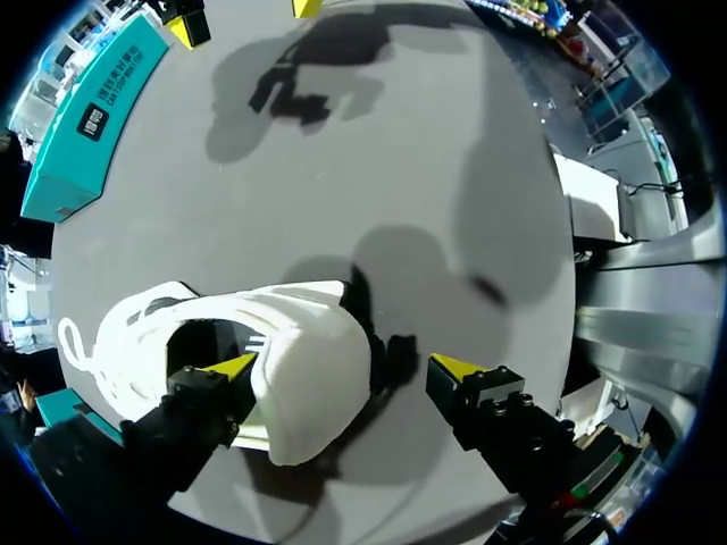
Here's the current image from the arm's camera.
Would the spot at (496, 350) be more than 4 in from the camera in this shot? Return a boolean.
True
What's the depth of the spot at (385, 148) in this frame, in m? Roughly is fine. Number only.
0.18
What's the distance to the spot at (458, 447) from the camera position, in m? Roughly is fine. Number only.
0.17
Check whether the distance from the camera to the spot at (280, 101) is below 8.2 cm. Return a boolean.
False
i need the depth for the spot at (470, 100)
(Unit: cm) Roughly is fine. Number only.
18
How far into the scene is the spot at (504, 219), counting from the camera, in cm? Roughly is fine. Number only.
18
